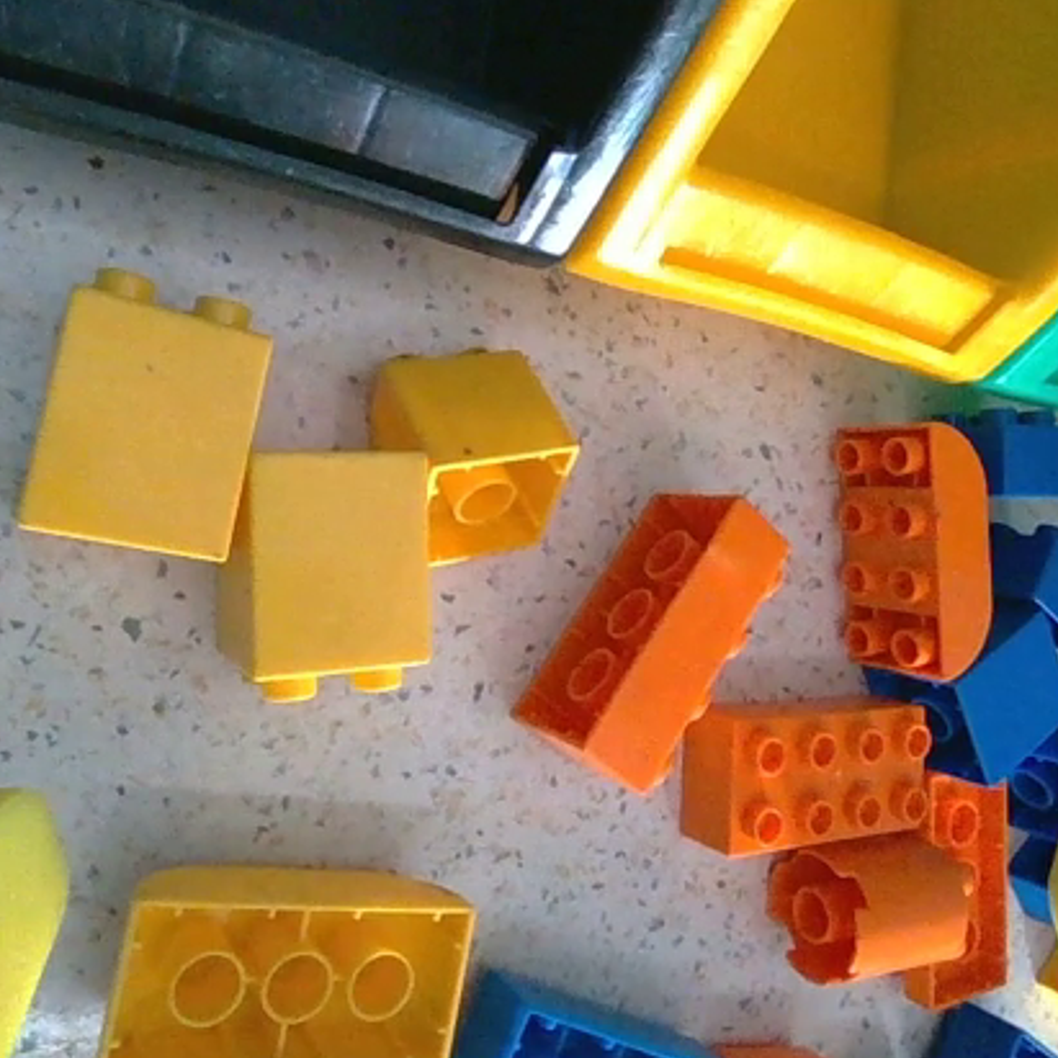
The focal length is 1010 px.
> Someone behind the camera is looking at the yellow brick at 155,387. Which way should they turn their head to see the orange brick at 634,665, right or left?
right
> If a cursor that belongs on the orange brick at 634,665 sat on the yellow brick at 155,387 instead, which way would it be off, right or left?
left
> Does a leftward nudge carry the orange plate at 915,575 toward the centre or away from the centre of the image?
toward the centre
